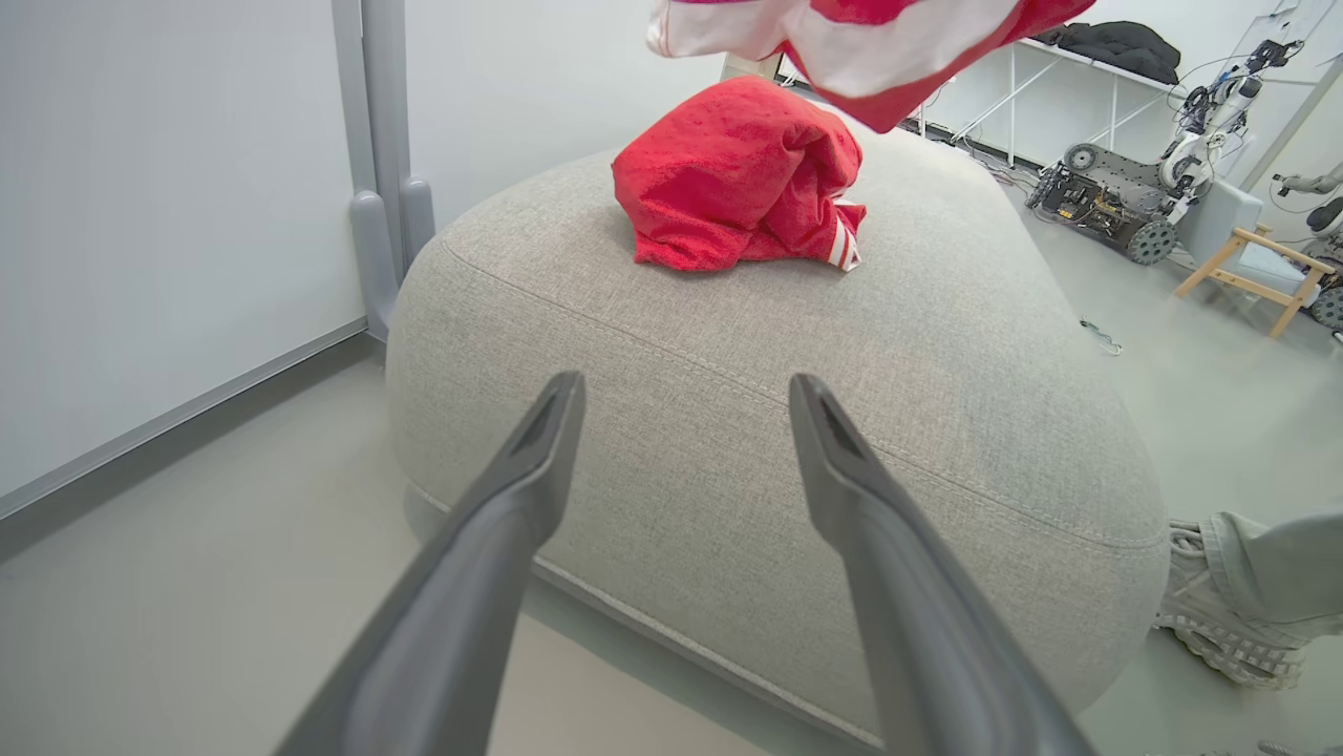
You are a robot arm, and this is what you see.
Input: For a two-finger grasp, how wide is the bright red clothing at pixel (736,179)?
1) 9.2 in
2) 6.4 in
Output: 2
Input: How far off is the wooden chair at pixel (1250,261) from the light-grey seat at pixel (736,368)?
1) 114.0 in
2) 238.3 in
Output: 1
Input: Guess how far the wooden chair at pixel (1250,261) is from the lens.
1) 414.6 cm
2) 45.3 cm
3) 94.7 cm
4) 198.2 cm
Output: 4
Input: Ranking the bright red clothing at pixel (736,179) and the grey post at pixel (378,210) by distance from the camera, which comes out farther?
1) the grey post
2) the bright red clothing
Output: 1
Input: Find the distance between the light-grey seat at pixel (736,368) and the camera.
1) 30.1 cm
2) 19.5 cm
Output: 1
